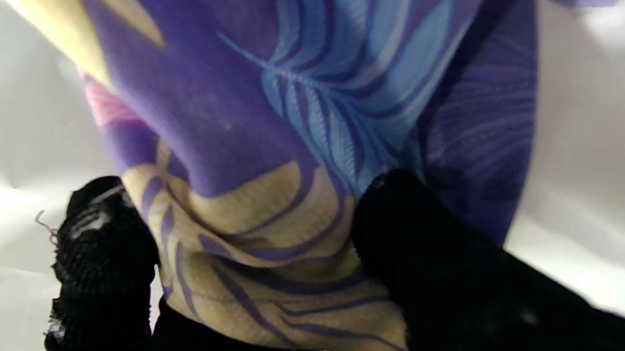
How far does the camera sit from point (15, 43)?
0.504 meters

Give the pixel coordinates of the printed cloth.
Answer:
[293,121]

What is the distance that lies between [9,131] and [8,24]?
0.511ft

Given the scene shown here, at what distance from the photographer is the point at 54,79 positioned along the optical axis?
582 millimetres

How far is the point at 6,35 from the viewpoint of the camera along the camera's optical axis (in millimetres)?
489

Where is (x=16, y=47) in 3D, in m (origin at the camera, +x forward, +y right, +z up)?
(0.507, -0.441, 0.193)

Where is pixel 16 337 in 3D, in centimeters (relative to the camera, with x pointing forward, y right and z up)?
(58.7, -53.8, -29.5)

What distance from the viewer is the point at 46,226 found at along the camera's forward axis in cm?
62.6

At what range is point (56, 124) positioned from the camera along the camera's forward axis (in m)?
0.597

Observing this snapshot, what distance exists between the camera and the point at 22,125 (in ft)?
1.761

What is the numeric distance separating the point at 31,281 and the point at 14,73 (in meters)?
0.370

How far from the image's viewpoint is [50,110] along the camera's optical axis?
0.582 meters

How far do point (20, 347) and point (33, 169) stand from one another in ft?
1.099

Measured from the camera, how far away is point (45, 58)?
22.12 inches
